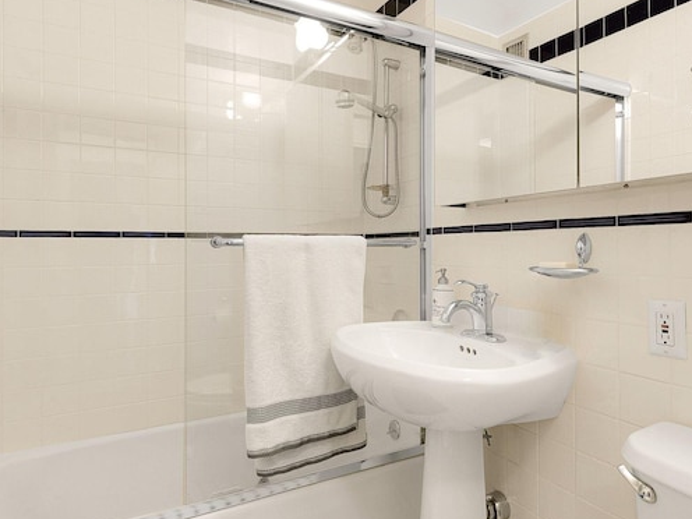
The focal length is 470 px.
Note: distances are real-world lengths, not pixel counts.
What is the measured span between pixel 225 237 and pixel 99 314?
2.98ft

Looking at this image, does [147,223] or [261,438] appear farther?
[147,223]

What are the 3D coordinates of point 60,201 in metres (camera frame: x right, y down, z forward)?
(-1.04, -0.21, 1.82)

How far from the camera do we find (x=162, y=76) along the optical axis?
1947 millimetres

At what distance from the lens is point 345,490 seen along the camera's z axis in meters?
1.39

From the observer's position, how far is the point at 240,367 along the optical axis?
1286 mm

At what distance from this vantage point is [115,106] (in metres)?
1.88

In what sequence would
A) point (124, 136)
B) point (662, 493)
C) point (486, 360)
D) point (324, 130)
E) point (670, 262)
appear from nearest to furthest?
point (662, 493), point (670, 262), point (486, 360), point (324, 130), point (124, 136)

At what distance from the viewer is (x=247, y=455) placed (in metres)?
1.26

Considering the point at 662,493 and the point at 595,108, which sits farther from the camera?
the point at 595,108

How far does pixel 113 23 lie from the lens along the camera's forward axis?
187 centimetres

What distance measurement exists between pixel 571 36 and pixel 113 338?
1.85 metres

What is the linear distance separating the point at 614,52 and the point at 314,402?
1136 mm

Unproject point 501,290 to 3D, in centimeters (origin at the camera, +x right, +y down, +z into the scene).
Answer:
(46, 9, 134)

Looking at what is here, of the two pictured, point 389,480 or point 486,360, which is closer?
point 486,360

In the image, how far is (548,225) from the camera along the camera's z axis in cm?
118

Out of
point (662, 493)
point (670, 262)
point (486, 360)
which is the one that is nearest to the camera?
point (662, 493)

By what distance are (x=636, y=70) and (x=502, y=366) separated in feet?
2.35

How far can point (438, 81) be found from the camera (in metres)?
1.57

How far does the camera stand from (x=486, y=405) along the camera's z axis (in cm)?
89

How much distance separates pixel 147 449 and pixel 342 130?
1422 millimetres

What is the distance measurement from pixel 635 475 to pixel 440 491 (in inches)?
19.1

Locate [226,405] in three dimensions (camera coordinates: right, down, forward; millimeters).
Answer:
(-316, 390, 1292)
